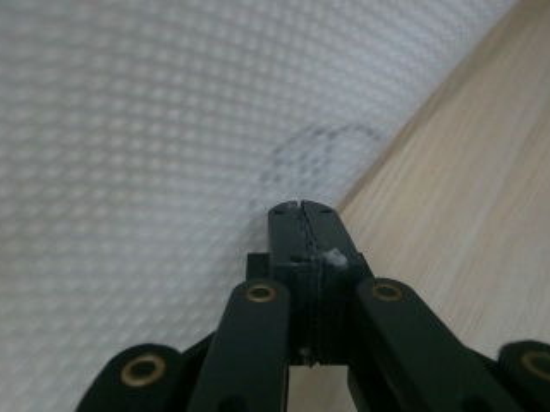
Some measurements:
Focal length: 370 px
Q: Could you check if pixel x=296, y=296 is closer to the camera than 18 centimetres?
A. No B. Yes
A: B
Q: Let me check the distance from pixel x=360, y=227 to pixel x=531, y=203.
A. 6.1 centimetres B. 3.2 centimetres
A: A
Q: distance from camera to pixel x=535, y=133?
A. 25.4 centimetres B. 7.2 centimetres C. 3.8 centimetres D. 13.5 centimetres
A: D
